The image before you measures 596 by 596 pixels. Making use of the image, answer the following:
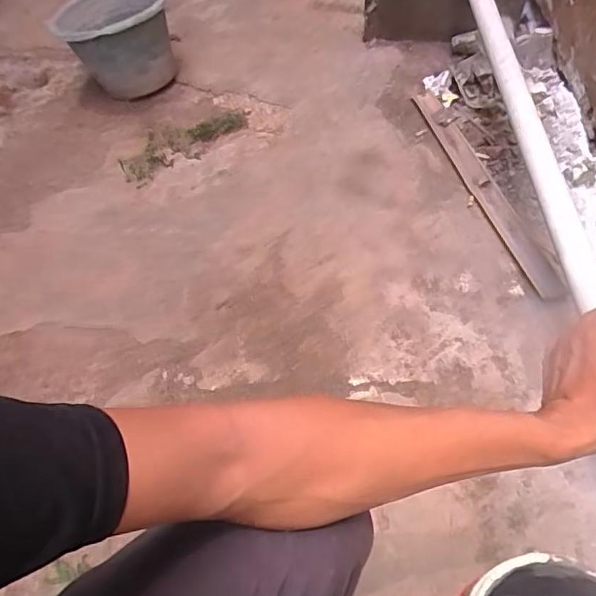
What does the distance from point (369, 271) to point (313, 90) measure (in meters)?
0.55

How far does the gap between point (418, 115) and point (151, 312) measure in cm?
72.9

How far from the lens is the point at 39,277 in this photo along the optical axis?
95.4cm

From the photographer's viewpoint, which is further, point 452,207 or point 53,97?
point 53,97

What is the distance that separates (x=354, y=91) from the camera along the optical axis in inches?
48.73

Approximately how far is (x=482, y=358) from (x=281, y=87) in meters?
0.81

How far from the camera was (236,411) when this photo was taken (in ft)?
1.15

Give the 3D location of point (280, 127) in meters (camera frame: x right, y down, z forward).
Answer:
(-0.038, -0.382, 1.187)

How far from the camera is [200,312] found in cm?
91.4

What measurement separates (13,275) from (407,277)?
0.69 meters

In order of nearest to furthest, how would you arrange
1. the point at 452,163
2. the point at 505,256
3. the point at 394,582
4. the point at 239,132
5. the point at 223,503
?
the point at 223,503, the point at 394,582, the point at 505,256, the point at 452,163, the point at 239,132

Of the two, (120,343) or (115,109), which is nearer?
(120,343)

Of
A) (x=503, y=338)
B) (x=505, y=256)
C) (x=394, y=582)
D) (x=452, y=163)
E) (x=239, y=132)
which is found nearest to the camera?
(x=394, y=582)

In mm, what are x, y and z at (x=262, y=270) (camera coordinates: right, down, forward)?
(-63, -50, 954)

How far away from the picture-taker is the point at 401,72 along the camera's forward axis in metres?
1.29

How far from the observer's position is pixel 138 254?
99.2 cm

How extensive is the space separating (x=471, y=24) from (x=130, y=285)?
1003mm

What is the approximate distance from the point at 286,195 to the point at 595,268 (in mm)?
558

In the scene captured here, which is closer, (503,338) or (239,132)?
(503,338)

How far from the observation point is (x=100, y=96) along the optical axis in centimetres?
124.8

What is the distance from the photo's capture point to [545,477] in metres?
0.72

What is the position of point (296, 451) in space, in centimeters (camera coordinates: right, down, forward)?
(-0.1, 9.9, 35.0)

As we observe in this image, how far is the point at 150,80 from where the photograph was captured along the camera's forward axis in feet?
4.09
